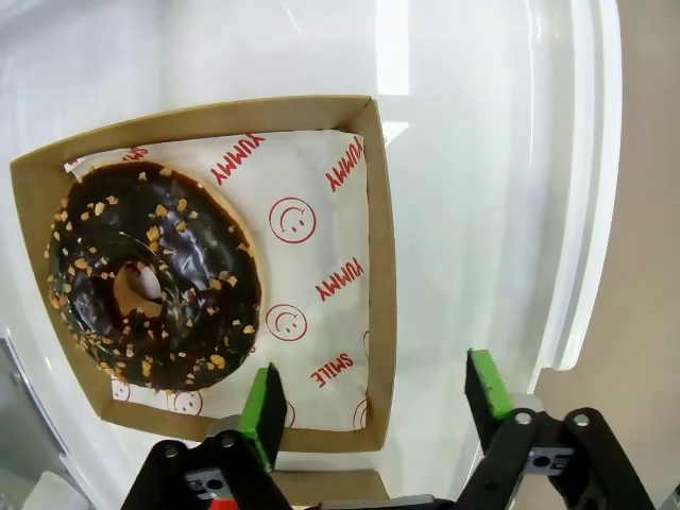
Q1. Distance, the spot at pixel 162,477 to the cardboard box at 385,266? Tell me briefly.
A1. The distance is about 3.8 inches.

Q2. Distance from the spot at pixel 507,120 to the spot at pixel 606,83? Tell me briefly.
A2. It comes to 1.6 inches.

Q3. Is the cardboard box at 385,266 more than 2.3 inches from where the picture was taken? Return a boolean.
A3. True

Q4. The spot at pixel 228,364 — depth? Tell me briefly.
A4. Roughly 5.3 inches.

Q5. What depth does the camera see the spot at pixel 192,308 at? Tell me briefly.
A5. It's about 4.8 inches away.

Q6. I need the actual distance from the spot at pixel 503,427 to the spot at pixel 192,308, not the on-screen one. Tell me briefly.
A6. Close to 4.1 inches.

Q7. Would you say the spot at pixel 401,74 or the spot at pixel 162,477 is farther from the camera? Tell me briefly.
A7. The spot at pixel 401,74 is further.

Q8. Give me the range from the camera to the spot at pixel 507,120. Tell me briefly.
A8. Around 4.8 inches.

